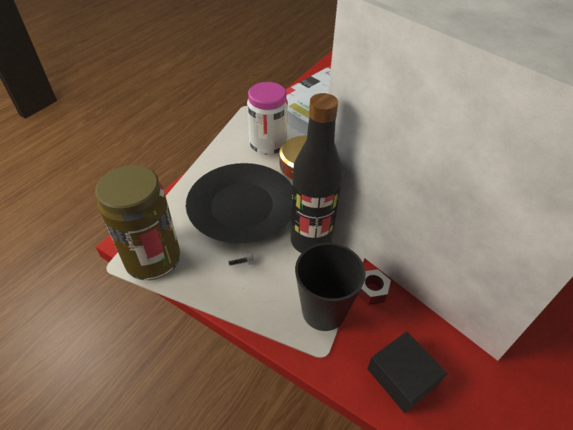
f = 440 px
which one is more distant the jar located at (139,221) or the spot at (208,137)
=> Comparing the spot at (208,137) and the jar located at (139,221), the more distant object is the spot at (208,137).
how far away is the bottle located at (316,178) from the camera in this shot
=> The bottle located at (316,178) has a depth from the camera of 508 mm.
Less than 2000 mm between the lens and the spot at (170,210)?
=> Yes.
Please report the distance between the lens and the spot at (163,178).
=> Looking through the camera, the spot at (163,178) is about 1806 mm away.
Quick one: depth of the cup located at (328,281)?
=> From the lens, the cup located at (328,281) is about 554 mm away.
